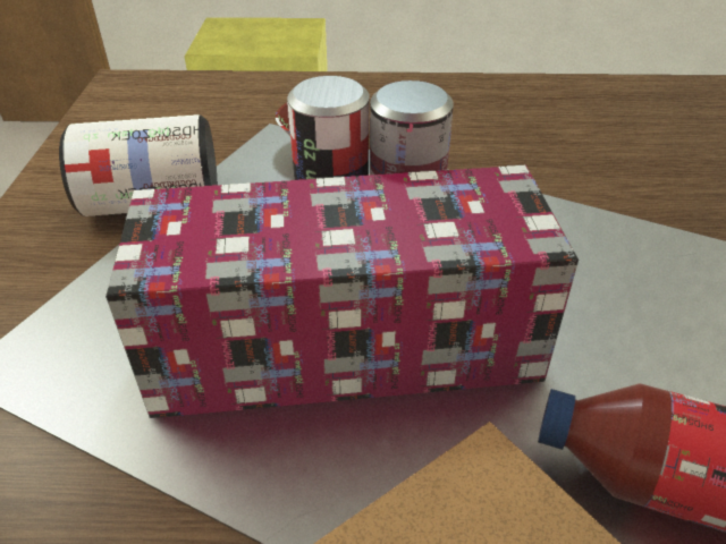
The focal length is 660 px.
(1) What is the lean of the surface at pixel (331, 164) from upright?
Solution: about 0 degrees
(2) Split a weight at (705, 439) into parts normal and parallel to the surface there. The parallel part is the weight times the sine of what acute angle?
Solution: about 19 degrees
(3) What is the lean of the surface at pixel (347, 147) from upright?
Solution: about 0 degrees
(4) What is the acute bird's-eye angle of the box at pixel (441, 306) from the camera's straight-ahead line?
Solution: about 84 degrees
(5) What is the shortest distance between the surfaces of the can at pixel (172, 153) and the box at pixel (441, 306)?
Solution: about 9.8 centimeters
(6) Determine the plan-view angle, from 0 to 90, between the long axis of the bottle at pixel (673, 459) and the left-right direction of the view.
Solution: about 21 degrees
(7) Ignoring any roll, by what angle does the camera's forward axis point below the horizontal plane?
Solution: about 41 degrees
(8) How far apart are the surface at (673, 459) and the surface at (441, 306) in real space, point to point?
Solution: about 13.4 centimeters
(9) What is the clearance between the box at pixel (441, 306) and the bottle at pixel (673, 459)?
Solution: about 3.2 centimeters
